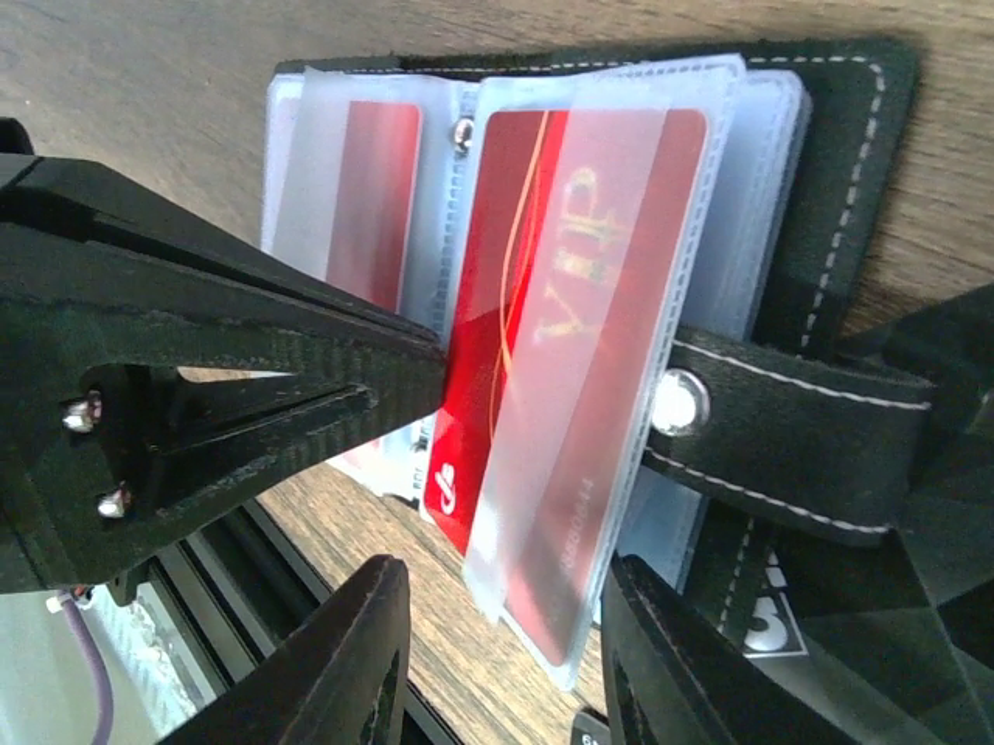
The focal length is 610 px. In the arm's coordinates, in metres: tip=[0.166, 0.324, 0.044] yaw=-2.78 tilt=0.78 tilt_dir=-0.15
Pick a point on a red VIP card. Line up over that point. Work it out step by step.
Red VIP card: pixel (367, 249)
Going straight down, the gripper lands at: (532, 576)
Gap right in the picture ≈ -0.052 m
Gap up in the picture ≈ 0.058 m
Picture right, in the arm's axes = (cos(yaw), sin(yaw)) = (cos(-2.78), sin(-2.78)) = (-0.935, -0.354)
Picture up, in the arm's axes = (-sin(yaw), cos(yaw)) = (0.354, -0.935)
Move = gap right × picture right + gap up × picture up = -0.052 × (-0.935, -0.354) + 0.058 × (0.354, -0.935) = (0.069, -0.036) m
Target = tip + move = (0.166, 0.324) + (0.069, -0.036) = (0.235, 0.288) m
Length of the move = √(0.069² + (-0.036)²) = 0.078 m
Already lined up (within 0.02 m)? 0.078 ≥ 0.02, so no
